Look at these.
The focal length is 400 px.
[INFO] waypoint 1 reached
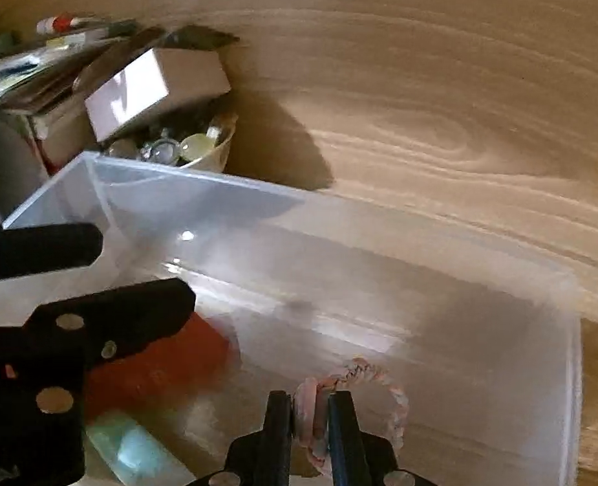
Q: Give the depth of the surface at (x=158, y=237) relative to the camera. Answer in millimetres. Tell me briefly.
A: The surface at (x=158, y=237) is at a depth of 228 millimeters.
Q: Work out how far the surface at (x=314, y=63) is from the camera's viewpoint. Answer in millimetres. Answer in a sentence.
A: In camera coordinates, the surface at (x=314, y=63) has a depth of 242 millimeters.
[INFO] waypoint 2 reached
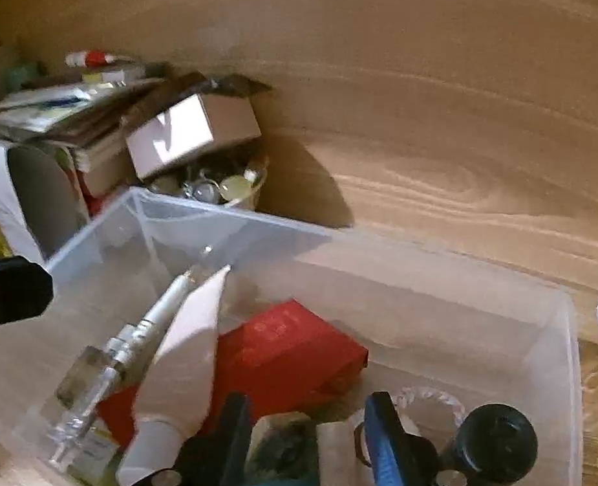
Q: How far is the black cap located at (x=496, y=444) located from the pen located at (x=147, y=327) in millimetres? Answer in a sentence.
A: The real-world distance between the black cap located at (x=496, y=444) and the pen located at (x=147, y=327) is approximately 179 millimeters.
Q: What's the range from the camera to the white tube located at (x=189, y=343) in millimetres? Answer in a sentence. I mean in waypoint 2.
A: Seen from the camera, the white tube located at (x=189, y=343) lies at a depth of 175 millimeters.
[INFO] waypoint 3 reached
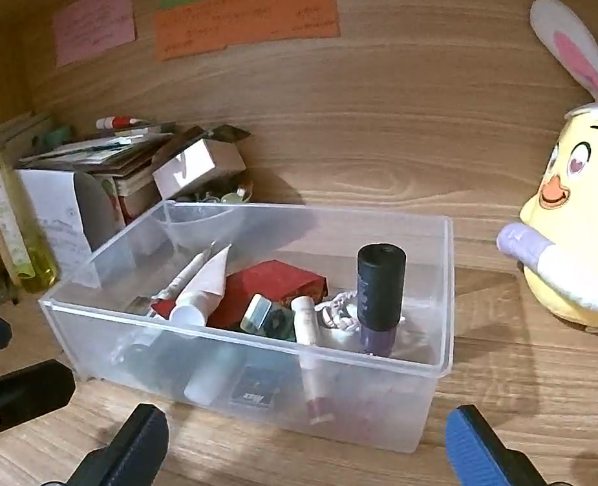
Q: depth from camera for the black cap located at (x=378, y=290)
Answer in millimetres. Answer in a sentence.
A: The black cap located at (x=378, y=290) sits 206 millimeters from the camera.
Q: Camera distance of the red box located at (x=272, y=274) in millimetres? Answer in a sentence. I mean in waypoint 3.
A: In camera coordinates, the red box located at (x=272, y=274) has a depth of 310 millimeters.
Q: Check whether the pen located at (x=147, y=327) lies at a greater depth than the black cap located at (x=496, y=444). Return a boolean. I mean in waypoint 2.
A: true
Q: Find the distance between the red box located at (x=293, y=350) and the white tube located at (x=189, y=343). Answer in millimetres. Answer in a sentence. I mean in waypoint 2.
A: The real-world distance between the red box located at (x=293, y=350) and the white tube located at (x=189, y=343) is approximately 51 millimeters.
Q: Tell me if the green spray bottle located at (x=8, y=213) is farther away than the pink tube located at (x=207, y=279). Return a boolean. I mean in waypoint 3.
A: true
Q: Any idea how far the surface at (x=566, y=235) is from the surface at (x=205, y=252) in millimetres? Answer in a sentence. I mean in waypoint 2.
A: distance from the surface at (x=566, y=235) to the surface at (x=205, y=252) is roughly 257 millimeters
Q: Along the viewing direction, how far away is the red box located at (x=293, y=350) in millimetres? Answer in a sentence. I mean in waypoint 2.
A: The red box located at (x=293, y=350) is at a depth of 191 millimeters.
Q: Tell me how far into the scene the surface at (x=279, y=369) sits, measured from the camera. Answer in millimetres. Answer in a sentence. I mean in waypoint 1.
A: The surface at (x=279, y=369) lies at roughly 189 millimeters from the camera.
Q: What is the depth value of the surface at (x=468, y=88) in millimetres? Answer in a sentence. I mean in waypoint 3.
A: Looking through the camera, the surface at (x=468, y=88) is about 333 millimeters away.
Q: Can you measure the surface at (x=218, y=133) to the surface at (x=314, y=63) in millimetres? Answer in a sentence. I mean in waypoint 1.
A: The vector from the surface at (x=218, y=133) to the surface at (x=314, y=63) has a length of 76 millimeters.
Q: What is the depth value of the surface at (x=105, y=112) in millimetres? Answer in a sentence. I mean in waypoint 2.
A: The surface at (x=105, y=112) has a depth from the camera of 249 millimeters.
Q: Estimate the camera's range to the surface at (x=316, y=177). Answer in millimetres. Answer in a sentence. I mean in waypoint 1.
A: Measured from the camera, the surface at (x=316, y=177) is 297 millimeters away.
